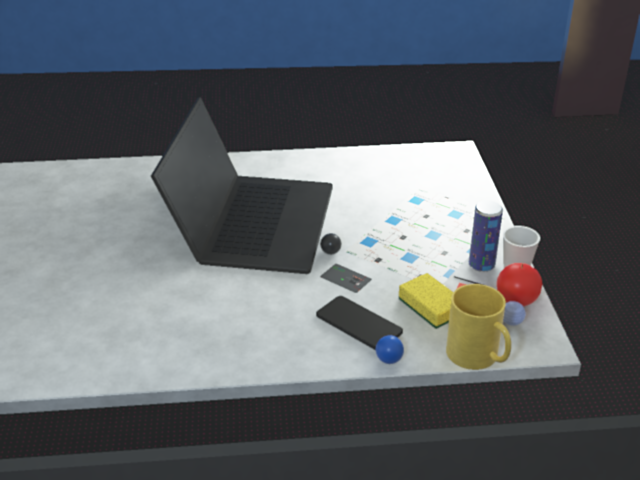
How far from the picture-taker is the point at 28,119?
12.511 ft

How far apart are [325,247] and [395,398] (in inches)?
33.99

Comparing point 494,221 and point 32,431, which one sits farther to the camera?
point 32,431

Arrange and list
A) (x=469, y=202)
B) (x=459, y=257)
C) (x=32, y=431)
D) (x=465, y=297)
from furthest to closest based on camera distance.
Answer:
1. (x=32, y=431)
2. (x=469, y=202)
3. (x=459, y=257)
4. (x=465, y=297)

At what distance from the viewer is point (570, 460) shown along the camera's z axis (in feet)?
3.73

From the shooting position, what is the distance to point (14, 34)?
4099 millimetres

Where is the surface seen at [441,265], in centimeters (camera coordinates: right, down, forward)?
(23.6, 4.9, 169.4)

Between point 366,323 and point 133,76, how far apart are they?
296.0cm

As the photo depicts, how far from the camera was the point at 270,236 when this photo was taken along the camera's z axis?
175.5cm

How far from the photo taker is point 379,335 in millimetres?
1515

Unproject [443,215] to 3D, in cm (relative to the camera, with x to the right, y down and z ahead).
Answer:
(26.0, -5.2, 183.9)

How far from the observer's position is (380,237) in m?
1.77

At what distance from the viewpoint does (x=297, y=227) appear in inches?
70.17

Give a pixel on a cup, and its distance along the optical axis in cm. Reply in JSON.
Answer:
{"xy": [519, 245], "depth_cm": 161.1}

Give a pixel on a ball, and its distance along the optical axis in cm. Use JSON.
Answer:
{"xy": [330, 243], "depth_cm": 169.7}

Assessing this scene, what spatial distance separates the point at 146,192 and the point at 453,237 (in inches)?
26.58

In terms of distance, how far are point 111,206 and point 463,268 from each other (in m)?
0.76

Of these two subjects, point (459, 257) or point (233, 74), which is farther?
point (233, 74)

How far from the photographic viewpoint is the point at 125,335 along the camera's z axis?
5.018ft
